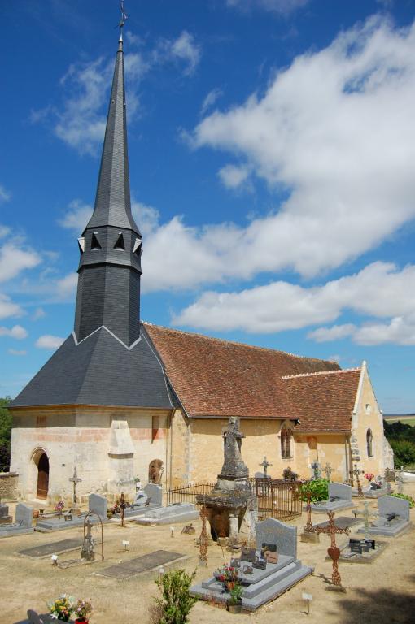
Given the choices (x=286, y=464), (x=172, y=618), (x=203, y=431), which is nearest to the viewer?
(x=172, y=618)

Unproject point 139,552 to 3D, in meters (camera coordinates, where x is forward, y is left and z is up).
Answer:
(12.21, 1.76, -6.24)

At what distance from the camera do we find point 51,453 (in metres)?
18.8

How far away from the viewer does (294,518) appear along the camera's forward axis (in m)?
16.3

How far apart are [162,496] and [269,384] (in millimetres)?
10898

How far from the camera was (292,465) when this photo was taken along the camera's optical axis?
25641 mm

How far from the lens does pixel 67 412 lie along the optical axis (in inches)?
729

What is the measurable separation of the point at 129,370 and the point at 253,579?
12809 mm

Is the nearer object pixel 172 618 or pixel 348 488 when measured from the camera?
pixel 172 618

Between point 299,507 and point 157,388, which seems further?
point 157,388

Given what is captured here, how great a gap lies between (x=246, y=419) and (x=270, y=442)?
2.65 meters

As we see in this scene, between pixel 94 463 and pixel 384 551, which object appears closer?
pixel 384 551

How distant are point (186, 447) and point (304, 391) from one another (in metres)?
10.3

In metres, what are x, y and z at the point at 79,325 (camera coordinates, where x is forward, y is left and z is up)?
(21.94, 5.98, -0.63)

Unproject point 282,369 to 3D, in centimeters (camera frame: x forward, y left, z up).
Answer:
(3073, -492, -375)

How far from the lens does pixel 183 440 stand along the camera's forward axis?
20.5 metres

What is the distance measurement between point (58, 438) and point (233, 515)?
29.9ft

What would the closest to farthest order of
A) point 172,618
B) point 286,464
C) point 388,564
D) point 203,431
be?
point 172,618 → point 388,564 → point 203,431 → point 286,464

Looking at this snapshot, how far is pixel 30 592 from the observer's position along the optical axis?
940 cm

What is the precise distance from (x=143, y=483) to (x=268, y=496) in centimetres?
546

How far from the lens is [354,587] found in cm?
963

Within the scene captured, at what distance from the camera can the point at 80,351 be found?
21.0 meters

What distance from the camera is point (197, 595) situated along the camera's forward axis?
8.92 metres
